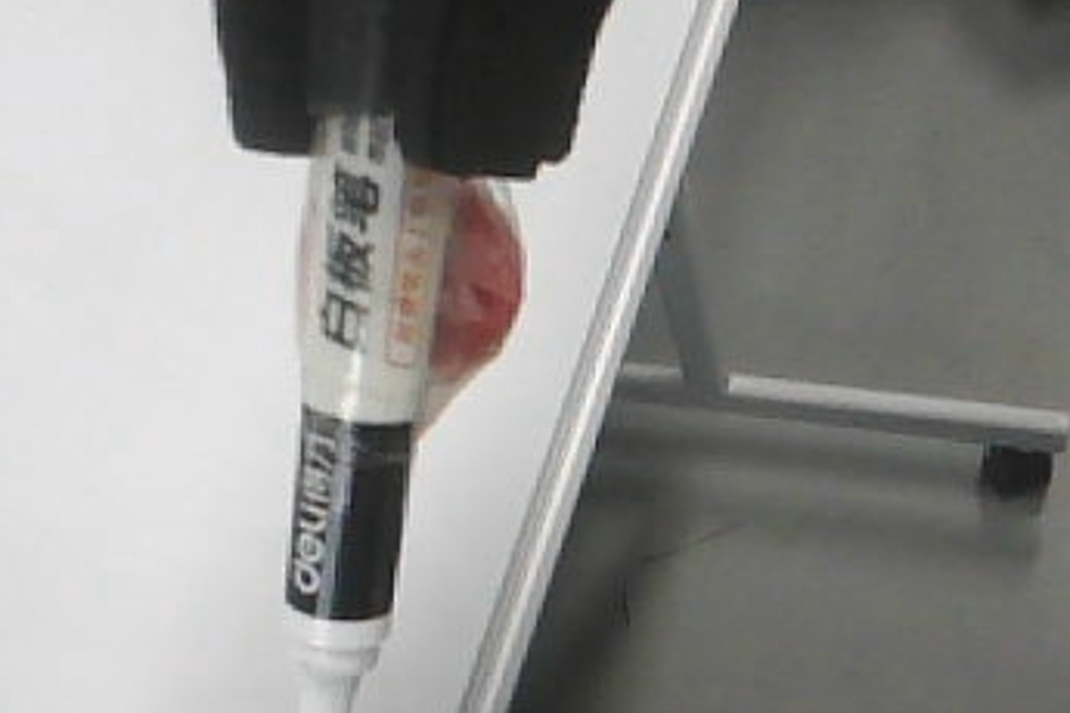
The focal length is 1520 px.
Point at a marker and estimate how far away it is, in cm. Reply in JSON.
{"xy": [379, 215], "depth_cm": 17.0}
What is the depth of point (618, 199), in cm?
54.4
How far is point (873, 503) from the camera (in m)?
1.288
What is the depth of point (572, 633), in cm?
128.6
